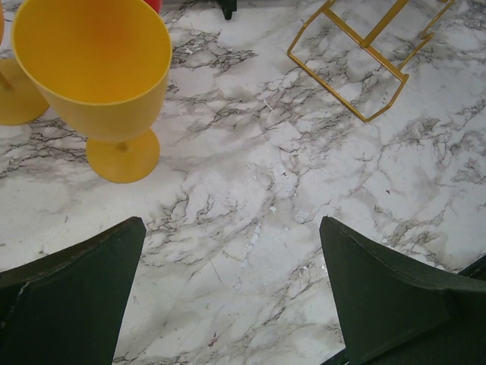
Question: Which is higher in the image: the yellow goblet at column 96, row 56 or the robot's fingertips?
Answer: the yellow goblet at column 96, row 56

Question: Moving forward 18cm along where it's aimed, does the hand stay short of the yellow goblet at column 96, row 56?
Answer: no

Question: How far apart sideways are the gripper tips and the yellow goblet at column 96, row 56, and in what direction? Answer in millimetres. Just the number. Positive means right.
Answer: -103

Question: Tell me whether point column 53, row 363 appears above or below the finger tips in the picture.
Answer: below

